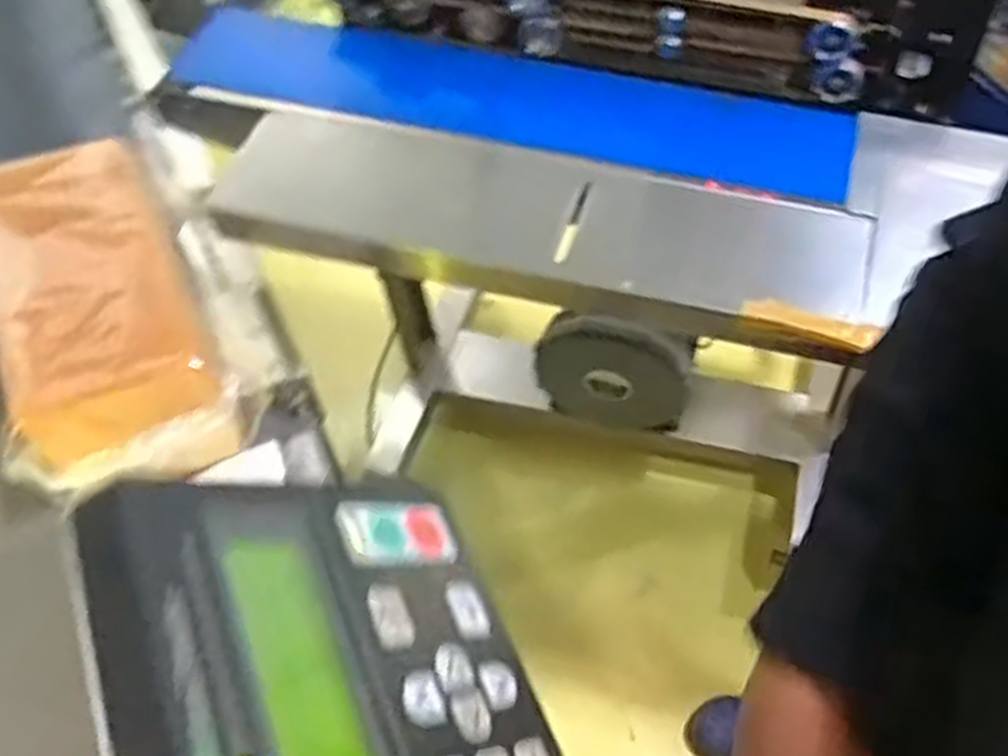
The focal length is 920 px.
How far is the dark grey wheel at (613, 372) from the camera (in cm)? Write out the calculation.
Edges: (533, 368), (693, 368)
Physical size: about 25.3 cm
Size in the image = 693 - 533 = 160 px
Depth = focal length * physical size / size in the image = 920 * 25.3 / 160 = 145.5 cm
